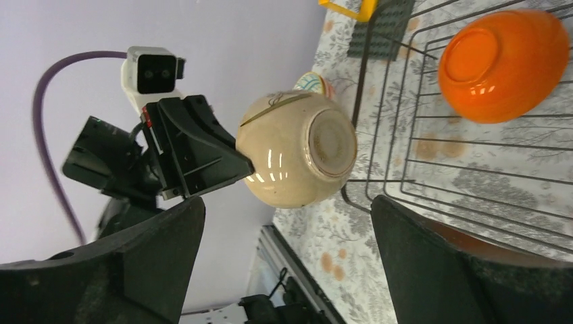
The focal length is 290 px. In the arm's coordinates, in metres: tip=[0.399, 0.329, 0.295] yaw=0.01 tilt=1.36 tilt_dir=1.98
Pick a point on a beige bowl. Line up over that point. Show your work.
Beige bowl: at (295, 135)
Where the gripper would land: (547, 217)
Error right in the picture ≈ -0.057 m
Error up in the picture ≈ 0.061 m
Picture right, in the arm's axes = (cos(yaw), sin(yaw)) = (cos(0.01), sin(0.01)) = (1.000, 0.010)
Picture up, in the arm's axes = (-sin(yaw), cos(yaw)) = (-0.010, 1.000)
Move = error right × picture right + error up × picture up = -0.057 × (1.000, 0.010) + 0.061 × (-0.010, 1.000) = (-0.058, 0.060) m
Target = tip + move = (0.399, 0.329) + (-0.058, 0.060) = (0.341, 0.389) m
Length of the move = √((-0.058)² + 0.060²) = 0.083 m
Lined up before moving (within 0.02 m)? 0.083 ≥ 0.02, so no
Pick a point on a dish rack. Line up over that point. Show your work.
Dish rack: at (482, 175)
Where the gripper would land: (547, 217)
Error right in the picture ≈ -0.051 m
Error up in the picture ≈ 0.052 m
Picture right, in the arm's axes = (cos(yaw), sin(yaw)) = (cos(0.01), sin(0.01)) = (1.000, 0.010)
Picture up, in the arm's axes = (-sin(yaw), cos(yaw)) = (-0.010, 1.000)
Move = error right × picture right + error up × picture up = -0.051 × (1.000, 0.010) + 0.052 × (-0.010, 1.000) = (-0.052, 0.051) m
Target = tip + move = (0.399, 0.329) + (-0.052, 0.051) = (0.347, 0.380) m
Length of the move = √((-0.052)² + 0.051²) = 0.073 m
Lined up before moving (within 0.02 m)? 0.073 ≥ 0.02, so no
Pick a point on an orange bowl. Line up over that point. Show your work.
Orange bowl: at (504, 59)
Where the gripper would land: (547, 217)
Error right in the picture ≈ 0.023 m, after correcting for the viewing angle (in raw pixels, the point is left of the landing spot)
Error up in the picture ≈ 0.138 m
Picture right, in the arm's axes = (cos(yaw), sin(yaw)) = (cos(0.01), sin(0.01)) = (1.000, 0.010)
Picture up, in the arm's axes = (-sin(yaw), cos(yaw)) = (-0.010, 1.000)
Move = error right × picture right + error up × picture up = 0.023 × (1.000, 0.010) + 0.138 × (-0.010, 1.000) = (0.022, 0.138) m
Target = tip + move = (0.399, 0.329) + (0.022, 0.138) = (0.421, 0.467) m
Length of the move = √(0.022² + 0.138²) = 0.140 m
Lined up before moving (within 0.02 m)? 0.140 ≥ 0.02, so no
